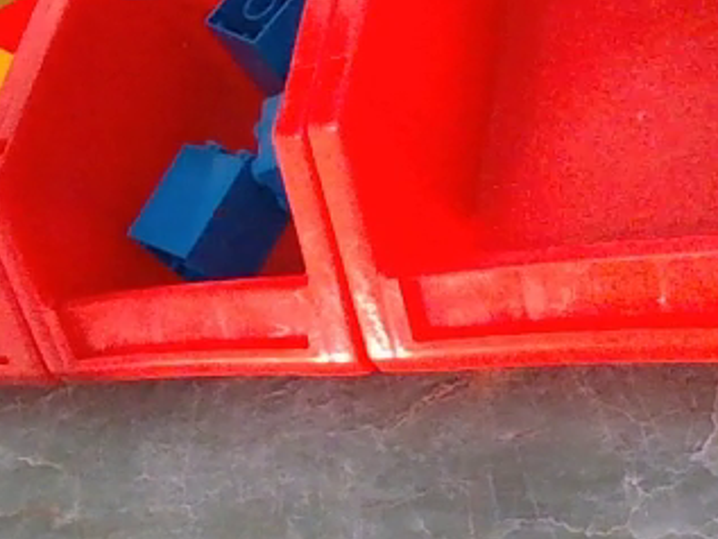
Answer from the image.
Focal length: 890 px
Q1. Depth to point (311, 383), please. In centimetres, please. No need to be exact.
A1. approximately 28 centimetres

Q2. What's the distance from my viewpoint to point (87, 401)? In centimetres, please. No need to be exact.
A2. approximately 32 centimetres

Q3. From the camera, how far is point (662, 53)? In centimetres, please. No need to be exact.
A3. approximately 27 centimetres

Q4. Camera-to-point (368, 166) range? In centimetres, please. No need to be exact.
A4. approximately 22 centimetres

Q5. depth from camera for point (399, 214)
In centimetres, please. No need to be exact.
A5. approximately 23 centimetres

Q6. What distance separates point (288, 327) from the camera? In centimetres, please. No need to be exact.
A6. approximately 24 centimetres

